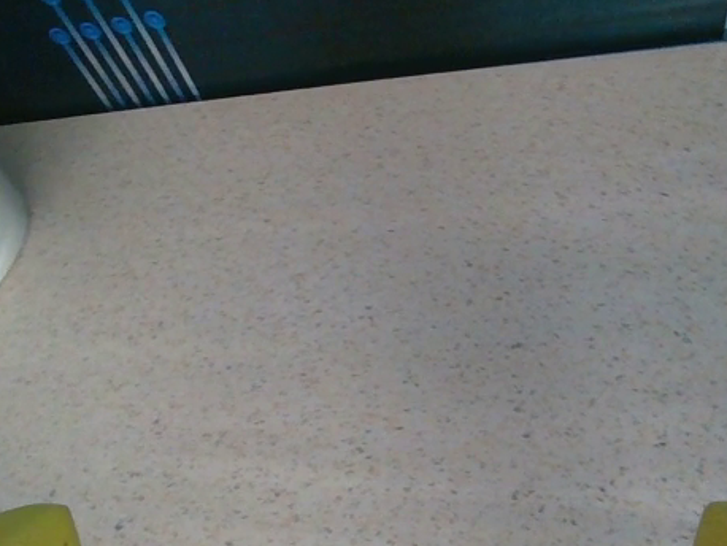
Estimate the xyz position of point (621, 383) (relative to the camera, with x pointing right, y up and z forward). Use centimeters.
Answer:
(15.5, -6.6, 36.6)

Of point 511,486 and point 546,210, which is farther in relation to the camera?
point 546,210

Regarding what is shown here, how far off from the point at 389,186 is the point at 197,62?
0.858 feet

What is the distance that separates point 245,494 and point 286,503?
29 millimetres

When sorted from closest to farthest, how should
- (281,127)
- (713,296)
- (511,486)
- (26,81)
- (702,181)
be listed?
(511,486) < (713,296) < (702,181) < (281,127) < (26,81)

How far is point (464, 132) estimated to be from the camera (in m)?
0.52

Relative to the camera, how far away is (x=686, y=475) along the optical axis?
1.071 feet

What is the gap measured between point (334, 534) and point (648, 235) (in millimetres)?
284

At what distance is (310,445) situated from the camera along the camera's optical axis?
39.6 cm

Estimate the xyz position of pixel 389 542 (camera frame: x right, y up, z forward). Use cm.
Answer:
(1.5, -15.4, 34.8)

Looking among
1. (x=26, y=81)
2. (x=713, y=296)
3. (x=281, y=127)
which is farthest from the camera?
(x=26, y=81)

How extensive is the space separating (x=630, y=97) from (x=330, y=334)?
305mm

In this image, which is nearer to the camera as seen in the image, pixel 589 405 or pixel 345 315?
pixel 589 405

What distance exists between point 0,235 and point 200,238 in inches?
7.70

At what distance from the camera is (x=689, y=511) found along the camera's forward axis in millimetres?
316

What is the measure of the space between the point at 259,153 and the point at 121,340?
0.684 feet

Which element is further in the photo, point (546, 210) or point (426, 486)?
point (546, 210)

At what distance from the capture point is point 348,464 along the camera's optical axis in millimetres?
382

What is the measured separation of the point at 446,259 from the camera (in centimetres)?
45.3

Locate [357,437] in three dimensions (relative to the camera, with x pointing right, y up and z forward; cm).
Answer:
(-0.4, -10.5, 39.1)

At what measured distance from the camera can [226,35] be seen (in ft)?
1.97

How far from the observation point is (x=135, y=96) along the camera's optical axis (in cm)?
67.8

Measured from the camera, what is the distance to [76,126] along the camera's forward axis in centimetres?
68.8
